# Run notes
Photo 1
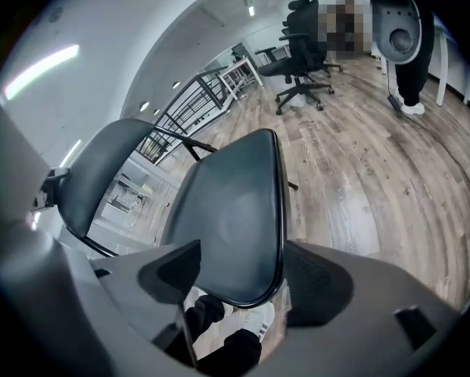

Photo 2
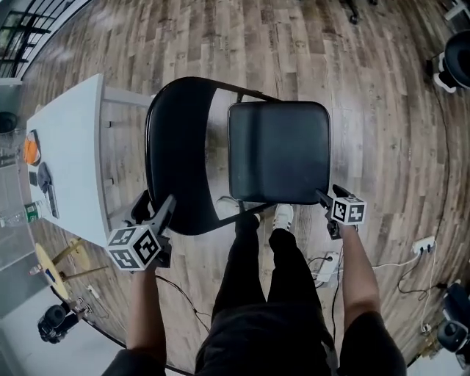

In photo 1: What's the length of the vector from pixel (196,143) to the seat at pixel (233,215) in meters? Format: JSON {"estimate_m": 0.339}
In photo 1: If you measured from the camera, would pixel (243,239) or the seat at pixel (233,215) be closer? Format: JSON {"estimate": "pixel (243,239)"}
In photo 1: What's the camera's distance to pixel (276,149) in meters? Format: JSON {"estimate_m": 0.217}
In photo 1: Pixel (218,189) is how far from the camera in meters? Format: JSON {"estimate_m": 0.253}
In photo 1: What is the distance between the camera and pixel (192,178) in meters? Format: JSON {"estimate_m": 0.366}
